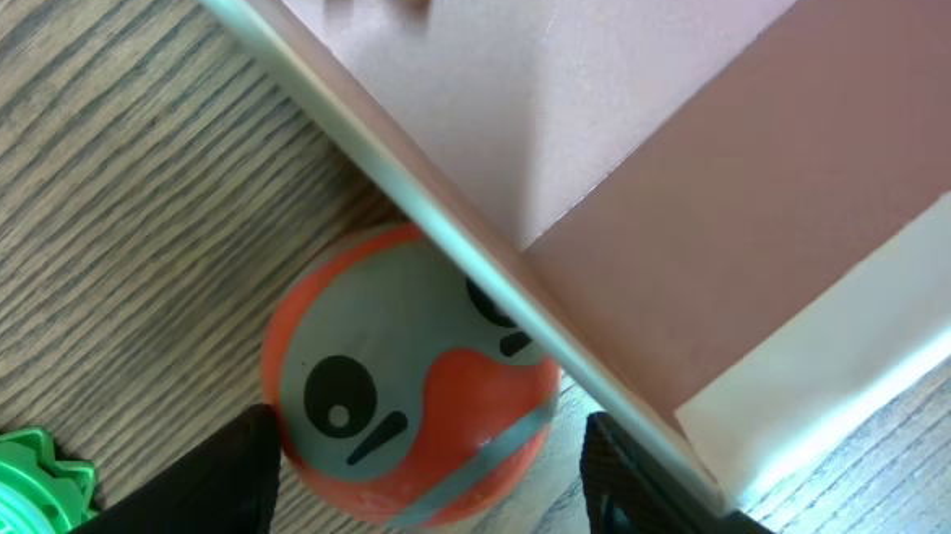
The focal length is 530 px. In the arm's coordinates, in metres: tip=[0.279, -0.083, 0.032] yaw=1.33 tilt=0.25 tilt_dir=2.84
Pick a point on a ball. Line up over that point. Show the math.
Ball: pixel (411, 382)
Going straight down, the gripper lands at: (428, 430)
Gap right in the image ≈ -0.003 m
Gap up in the image ≈ 0.011 m
Image right, in the arm's axes = (cos(yaw), sin(yaw)) = (cos(1.33), sin(1.33)) = (0.238, 0.971)
Image up, in the arm's axes = (-sin(yaw), cos(yaw)) = (-0.971, 0.238)
Move = gap right * image right + gap up * image up = -0.003 * (0.238, 0.971) + 0.011 * (-0.971, 0.238) = (-0.011, 0.000) m
Goal = tip + move = (0.279, -0.083) + (-0.011, 0.000) = (0.268, -0.083) m
Length of the move = sqrt((-0.011)^2 + 0.000^2) = 0.011 m
Lined up before moving (within 0.02 m)? 0.011 < 0.02, so yes
